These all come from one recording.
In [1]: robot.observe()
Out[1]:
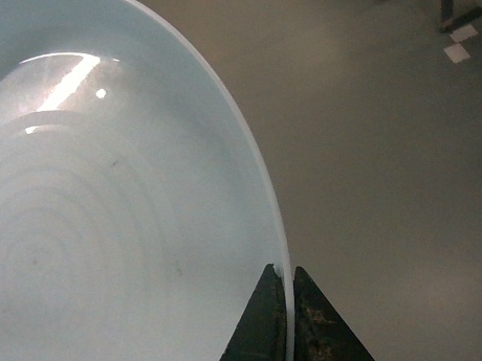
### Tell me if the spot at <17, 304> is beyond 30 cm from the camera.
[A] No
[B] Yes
[A] No

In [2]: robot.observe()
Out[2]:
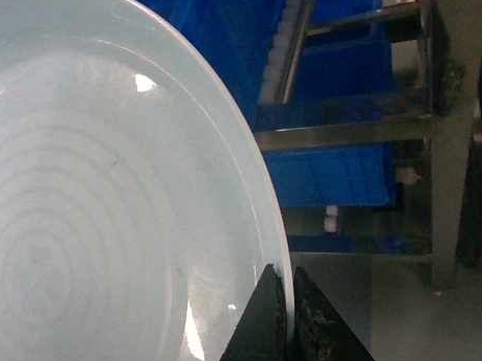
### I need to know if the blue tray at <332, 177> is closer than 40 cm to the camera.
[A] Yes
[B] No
[B] No

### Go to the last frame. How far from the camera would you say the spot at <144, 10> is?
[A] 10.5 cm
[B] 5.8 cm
[A] 10.5 cm

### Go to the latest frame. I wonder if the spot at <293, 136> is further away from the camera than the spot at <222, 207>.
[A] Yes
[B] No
[A] Yes

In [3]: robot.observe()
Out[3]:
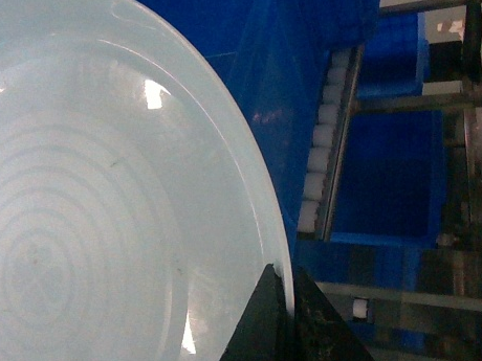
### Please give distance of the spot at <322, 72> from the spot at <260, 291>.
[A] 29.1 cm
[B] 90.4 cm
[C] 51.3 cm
[C] 51.3 cm

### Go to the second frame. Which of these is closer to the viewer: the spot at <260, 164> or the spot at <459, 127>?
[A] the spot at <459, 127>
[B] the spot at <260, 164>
[B] the spot at <260, 164>

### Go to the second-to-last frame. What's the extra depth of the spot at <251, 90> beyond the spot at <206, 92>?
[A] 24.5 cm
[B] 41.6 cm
[B] 41.6 cm

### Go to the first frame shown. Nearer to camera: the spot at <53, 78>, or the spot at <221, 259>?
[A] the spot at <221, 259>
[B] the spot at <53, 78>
[A] the spot at <221, 259>

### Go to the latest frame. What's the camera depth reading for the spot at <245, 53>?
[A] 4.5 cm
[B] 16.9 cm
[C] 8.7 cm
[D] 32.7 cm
[D] 32.7 cm

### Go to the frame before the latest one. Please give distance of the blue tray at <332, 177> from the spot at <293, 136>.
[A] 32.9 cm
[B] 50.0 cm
[A] 32.9 cm

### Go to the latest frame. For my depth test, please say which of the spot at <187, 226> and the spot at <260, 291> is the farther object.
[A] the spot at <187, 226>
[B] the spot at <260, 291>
[A] the spot at <187, 226>

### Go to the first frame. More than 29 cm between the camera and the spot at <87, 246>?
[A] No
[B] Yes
[A] No

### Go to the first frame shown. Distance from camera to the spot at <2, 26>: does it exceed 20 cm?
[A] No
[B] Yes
[A] No

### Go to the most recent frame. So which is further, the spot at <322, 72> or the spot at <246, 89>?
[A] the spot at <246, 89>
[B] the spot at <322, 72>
[B] the spot at <322, 72>

